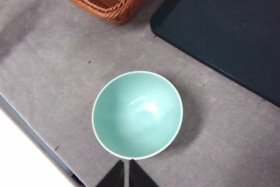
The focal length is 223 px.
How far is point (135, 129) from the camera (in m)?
0.338
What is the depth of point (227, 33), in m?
0.342
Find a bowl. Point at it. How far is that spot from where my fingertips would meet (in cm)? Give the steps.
Where the fingertips would meet: at (127, 166), depth ≈ 12.3 cm
Bowl: at (137, 115), depth ≈ 34.4 cm
Forward = object depth − fingertip depth = 34.4 − 12.3 = 22.1 cm
Right of the fingertips ≈ 1.8 cm
Down from the fingertips ≈ -2.7 cm
Distance = √(forward² + right² + down²) = √(22.1² + 1.8² + (-2.7)²) = 22.3 cm
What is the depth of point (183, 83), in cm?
34.2
